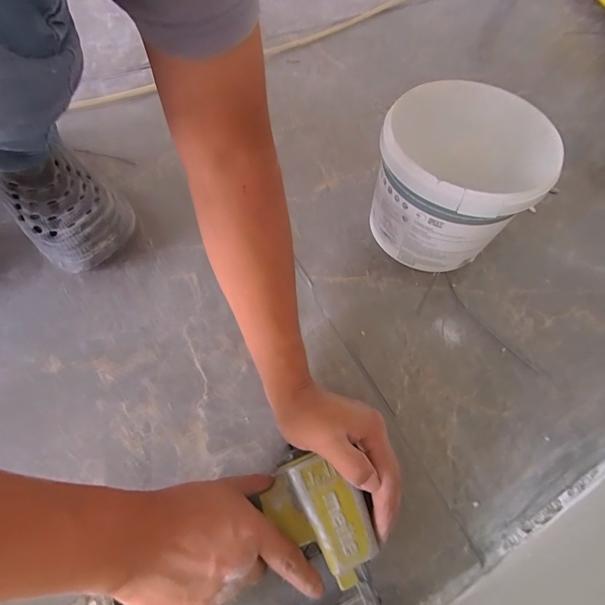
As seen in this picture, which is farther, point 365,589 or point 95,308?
point 95,308

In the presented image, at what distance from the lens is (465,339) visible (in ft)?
1.445

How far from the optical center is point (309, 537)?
29.3 cm

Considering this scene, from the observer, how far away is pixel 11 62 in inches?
6.54

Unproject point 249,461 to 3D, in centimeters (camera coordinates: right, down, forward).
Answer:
(-5.5, 16.5, 36.3)

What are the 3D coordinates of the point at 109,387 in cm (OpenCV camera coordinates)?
(-21.5, 9.4, 38.8)

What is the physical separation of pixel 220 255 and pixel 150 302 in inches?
6.42

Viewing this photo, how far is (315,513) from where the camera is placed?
29.0cm

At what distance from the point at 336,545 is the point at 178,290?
33.0 cm

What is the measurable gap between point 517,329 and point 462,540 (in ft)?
0.849

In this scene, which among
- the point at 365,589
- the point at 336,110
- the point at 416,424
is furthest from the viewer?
the point at 336,110

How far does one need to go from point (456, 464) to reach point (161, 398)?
32.8 cm

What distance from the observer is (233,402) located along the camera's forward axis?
0.389 meters

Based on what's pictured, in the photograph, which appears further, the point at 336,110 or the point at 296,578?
the point at 336,110

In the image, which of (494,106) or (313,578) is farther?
(494,106)

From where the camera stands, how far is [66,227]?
411 mm

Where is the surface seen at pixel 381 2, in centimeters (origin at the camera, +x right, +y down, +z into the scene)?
(18.7, -70.5, 82.1)

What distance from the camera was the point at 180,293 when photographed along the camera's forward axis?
0.449 metres

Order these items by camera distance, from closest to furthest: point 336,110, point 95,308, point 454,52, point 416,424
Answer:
point 416,424 → point 95,308 → point 336,110 → point 454,52

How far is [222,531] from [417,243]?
1.186ft

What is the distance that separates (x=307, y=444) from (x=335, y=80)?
671 millimetres

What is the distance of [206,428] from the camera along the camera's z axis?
1.231ft

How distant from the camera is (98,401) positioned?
38.0cm
